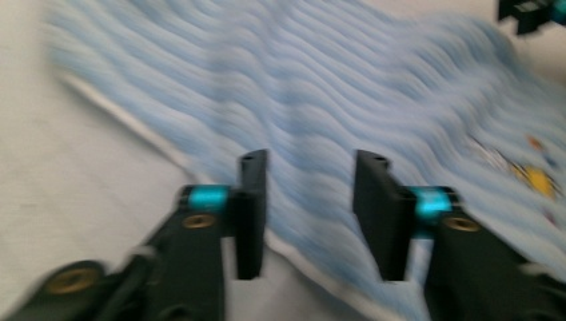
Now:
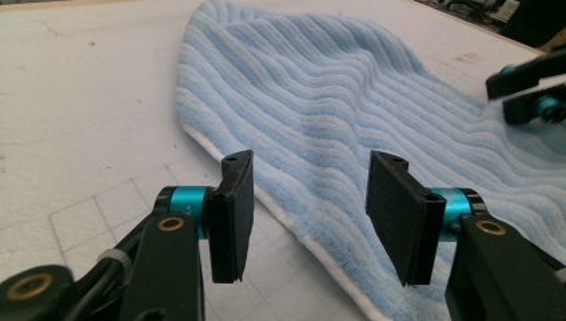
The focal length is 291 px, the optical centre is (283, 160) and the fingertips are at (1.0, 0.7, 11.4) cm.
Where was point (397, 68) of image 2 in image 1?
out of view
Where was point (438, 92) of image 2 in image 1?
[359, 17]
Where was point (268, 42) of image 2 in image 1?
out of view
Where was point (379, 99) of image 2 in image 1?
[295, 27]
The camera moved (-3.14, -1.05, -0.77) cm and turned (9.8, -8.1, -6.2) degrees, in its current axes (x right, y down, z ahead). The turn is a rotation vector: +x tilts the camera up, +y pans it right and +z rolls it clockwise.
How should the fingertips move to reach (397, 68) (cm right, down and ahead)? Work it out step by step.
In image 1: out of view, so can't triangulate
Depth by eye ~ 29.4 cm
Right of the camera = (x - centre x) * depth / focal length = (397 - 283) * 29.4 / 291 = 11.5 cm
Down from the camera = (y - centre y) * depth / focal length = (68 - 160) * 29.4 / 291 = -9.3 cm
From the fingertips = (right, down, depth) - fingertips = (11.5, -9.3, 29.4) - (1.0, 0.7, 11.4) = (10.5, -10.0, 18.0) cm
Would closing now pinch that exact spot? no
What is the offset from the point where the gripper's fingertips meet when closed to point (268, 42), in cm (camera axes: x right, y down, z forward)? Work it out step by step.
In image 1: out of view, so can't triangulate
Depth by eye ~ 26.6 cm
Right of the camera = (x - centre x) * depth / focal length = (268 - 283) * 26.6 / 291 = -1.4 cm
Down from the camera = (y - centre y) * depth / focal length = (42 - 160) * 26.6 / 291 = -10.8 cm
From the fingertips = (right, down, depth) - fingertips = (-1.4, -10.8, 26.6) - (1.0, 0.7, 11.4) = (-2.4, -11.5, 15.2) cm
Would closing now pinch that exact spot? no
